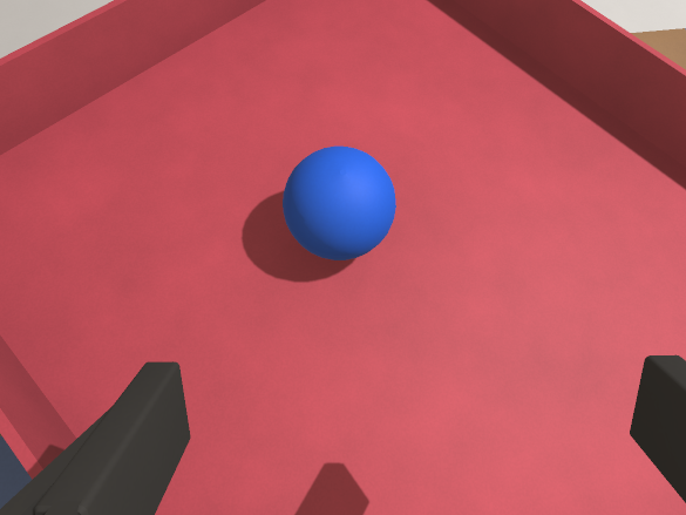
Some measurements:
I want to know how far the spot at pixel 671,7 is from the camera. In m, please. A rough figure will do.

0.28 metres

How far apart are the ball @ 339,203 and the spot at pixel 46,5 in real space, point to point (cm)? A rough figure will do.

21 centimetres

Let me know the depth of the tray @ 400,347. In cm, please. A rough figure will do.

18 centimetres

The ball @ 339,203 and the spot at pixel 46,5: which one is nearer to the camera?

the ball @ 339,203

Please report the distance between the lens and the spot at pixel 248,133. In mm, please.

215 millimetres

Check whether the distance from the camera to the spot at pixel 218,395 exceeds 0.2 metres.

no

